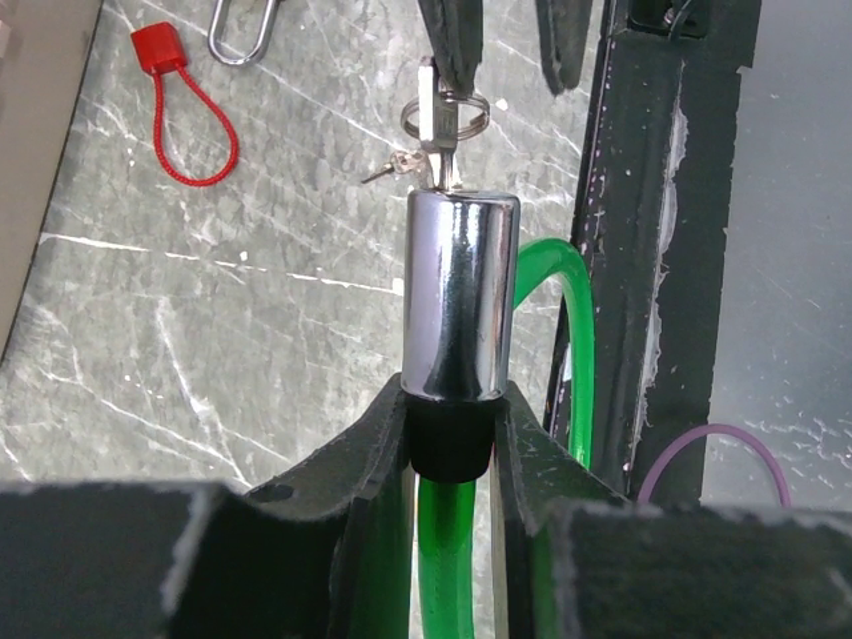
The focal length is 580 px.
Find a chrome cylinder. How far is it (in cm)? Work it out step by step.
Position in the image: (461, 238)
Opposite edges: (453, 401), (465, 191)
Span in pixels = sqrt((465 - 453)**2 + (401 - 191)**2) = 210 px
Actual span ~ 3.9 cm
Depth = focal length * actual span / span in pixels = 580 * 3.9 / 210 = 10.8 cm
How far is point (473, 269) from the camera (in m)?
0.103
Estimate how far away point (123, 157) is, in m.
0.462
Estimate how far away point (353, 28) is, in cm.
48.5
